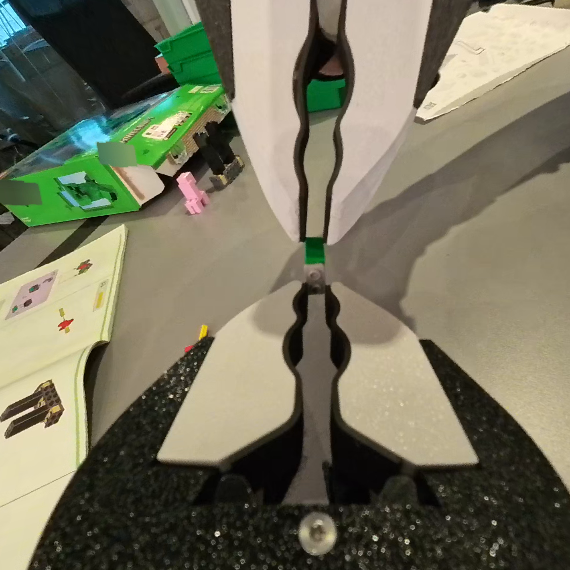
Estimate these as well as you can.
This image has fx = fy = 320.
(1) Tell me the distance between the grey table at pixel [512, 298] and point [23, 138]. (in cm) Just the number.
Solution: 418.4
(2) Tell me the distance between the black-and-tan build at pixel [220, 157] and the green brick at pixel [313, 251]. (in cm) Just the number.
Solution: 33.0
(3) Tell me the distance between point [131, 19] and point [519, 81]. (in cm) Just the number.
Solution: 153.2
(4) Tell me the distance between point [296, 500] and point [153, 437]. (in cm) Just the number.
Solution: 10.9
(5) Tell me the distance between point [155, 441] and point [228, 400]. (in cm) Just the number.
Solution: 1.7
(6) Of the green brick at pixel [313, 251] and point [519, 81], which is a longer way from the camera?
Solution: point [519, 81]
